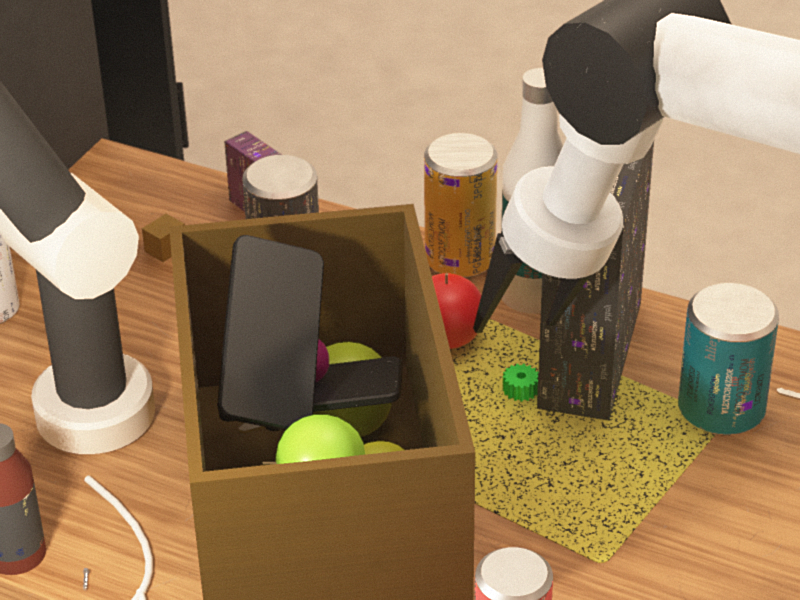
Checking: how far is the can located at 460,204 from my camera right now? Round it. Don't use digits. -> Six feet.
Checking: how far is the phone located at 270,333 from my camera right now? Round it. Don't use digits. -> Five feet.
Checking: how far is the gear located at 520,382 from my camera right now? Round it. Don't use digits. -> Five feet.
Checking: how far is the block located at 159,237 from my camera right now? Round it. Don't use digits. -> Six feet.
